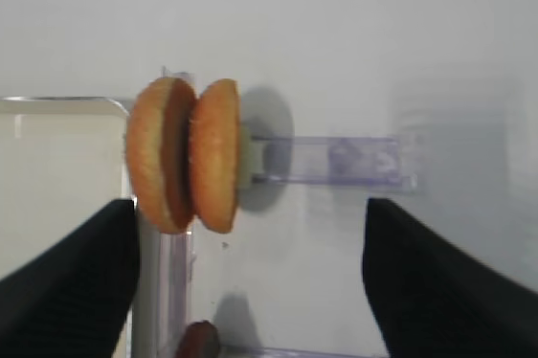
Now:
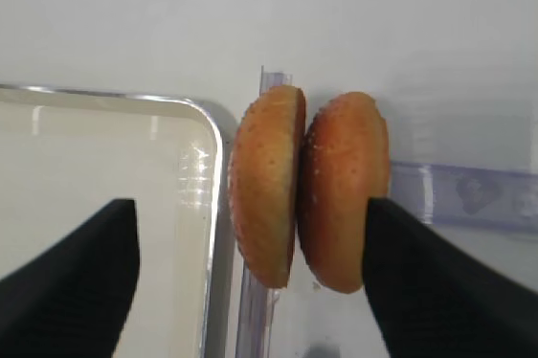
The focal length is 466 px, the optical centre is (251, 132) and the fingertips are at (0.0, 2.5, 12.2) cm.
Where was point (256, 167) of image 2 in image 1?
[135, 134]
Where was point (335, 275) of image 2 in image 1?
[209, 216]
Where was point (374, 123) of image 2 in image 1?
[229, 99]
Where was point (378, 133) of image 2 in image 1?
[231, 107]
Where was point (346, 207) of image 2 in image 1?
[208, 161]
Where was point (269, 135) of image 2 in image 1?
[146, 111]
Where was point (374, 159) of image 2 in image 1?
[227, 125]
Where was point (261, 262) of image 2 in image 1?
[149, 208]
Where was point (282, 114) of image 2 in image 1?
[157, 95]
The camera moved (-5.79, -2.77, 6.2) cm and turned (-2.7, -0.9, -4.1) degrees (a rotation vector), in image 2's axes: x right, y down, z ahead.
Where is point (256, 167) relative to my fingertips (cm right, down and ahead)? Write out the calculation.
Match in image 1: (135, 134)
Lens distortion: small
Corrected for the turn = (135, 134) rotated by (2.7, 0.9, 4.1) degrees = (144, 104)
Shift in x = 144 - 256 = -112 px
Pixels from centre = 144 - 251 = -107 px
Depth = (focal length * move right - pixels from centre * move ahead) / shift = (466 * (-5.79) - (-107) * 6.2) / (-112) = (-2698.14 - (-663.4)) / (-112) = -2034.74 / (-112) = 18.2 cm
Right of the camera = (x - centre x) * depth / focal length = (256 - 251) * 18.2 / 466 = 0.2 cm
Down from the camera = (y - centre y) * depth / focal length = (167 - 132) * 18.2 / 466 = 1.4 cm
Offset = (right, down, depth) - fingertips = (0.2, 1.4, 18.2) - (0.0, 2.5, 12.2) = (0.2, -1.1, 6.0) cm
Between the fingers? no
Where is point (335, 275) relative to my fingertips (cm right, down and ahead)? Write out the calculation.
Match in image 1: (209, 216)
Lens distortion: small
Corrected for the turn = (209, 216) rotated by (2.7, 0.9, 4.1) degrees = (212, 191)
Shift in x = 212 - 335 = -123 px
Pixels from centre = 212 - 251 = -39 px
Depth = (focal length * move right - pixels from centre * move ahead) / shift = (466 * (-5.79) - (-39) * 6.2) / (-123) = (-2698.14 - (-241.8)) / (-123) = -2456.34 / (-123) = 20.0 cm
Right of the camera = (x - centre x) * depth / focal length = (335 - 251) * 20.0 / 466 = 3.6 cm
Down from the camera = (y - centre y) * depth / focal length = (275 - 132) * 20.0 / 466 = 6.1 cm
Offset = (right, down, depth) - fingertips = (3.6, 6.1, 20.0) - (0.0, 2.5, 12.2) = (3.6, 3.6, 7.8) cm
Between the fingers? no
